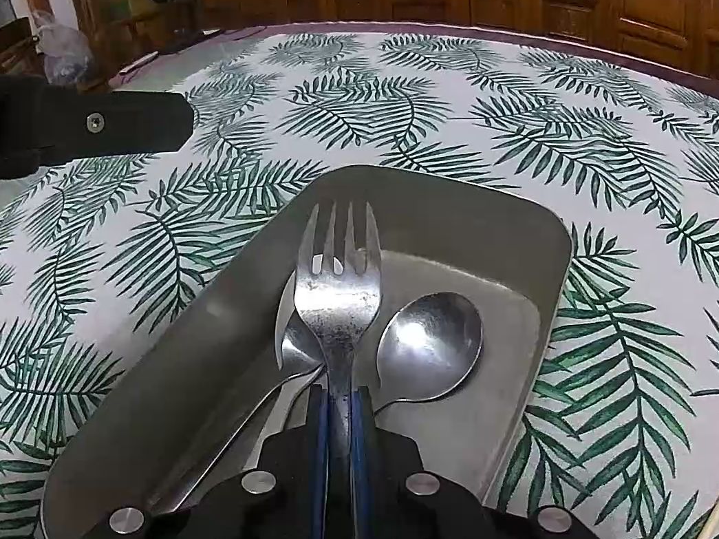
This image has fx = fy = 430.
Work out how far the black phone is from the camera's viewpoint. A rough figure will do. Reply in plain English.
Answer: This image doesn't seem to have a black phone in it.
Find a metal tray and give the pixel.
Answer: (x=541, y=252)
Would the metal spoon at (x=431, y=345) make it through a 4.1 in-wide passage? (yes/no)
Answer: yes
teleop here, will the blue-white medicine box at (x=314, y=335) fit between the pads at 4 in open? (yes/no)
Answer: No blue-white medicine box in view, so I can't say.
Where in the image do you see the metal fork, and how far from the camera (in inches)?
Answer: (x=338, y=293), 5 in
